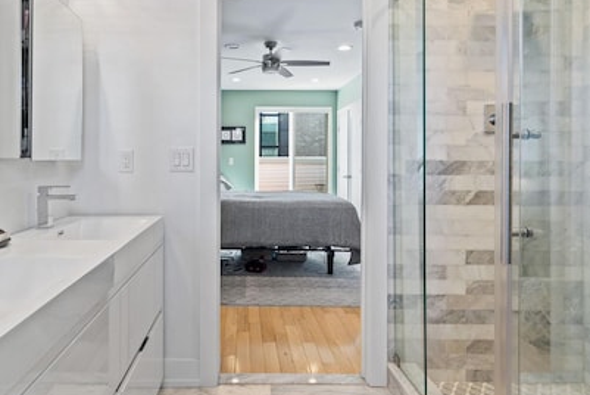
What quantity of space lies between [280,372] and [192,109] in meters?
1.45

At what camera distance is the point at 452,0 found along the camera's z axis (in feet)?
7.69

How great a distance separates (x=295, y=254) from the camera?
5.25 m

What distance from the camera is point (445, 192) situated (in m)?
2.44

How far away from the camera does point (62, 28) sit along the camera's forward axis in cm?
204

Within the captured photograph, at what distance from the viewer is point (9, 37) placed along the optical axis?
164cm

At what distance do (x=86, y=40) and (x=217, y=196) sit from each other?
1.01 m

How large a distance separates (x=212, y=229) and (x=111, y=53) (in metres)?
1.01

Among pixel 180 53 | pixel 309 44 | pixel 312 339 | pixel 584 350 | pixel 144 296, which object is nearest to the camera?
pixel 584 350

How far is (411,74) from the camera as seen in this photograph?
2.42m

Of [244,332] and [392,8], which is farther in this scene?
[244,332]

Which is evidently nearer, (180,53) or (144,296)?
(144,296)

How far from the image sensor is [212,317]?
8.17ft

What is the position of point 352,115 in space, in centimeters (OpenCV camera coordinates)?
(87, -128, 774)

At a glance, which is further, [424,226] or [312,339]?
[312,339]

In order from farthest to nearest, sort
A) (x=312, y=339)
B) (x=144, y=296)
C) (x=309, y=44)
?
(x=309, y=44) → (x=312, y=339) → (x=144, y=296)

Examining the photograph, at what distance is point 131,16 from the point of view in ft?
7.66

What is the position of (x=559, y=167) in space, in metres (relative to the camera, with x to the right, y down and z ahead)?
(0.76, -0.09, 1.51)

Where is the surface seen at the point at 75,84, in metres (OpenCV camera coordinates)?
(-1.03, -0.53, 2.21)

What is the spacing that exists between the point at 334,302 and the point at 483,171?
185 cm

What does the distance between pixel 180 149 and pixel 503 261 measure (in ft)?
4.93

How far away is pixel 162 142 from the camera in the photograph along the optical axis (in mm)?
2404

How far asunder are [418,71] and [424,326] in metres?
1.20
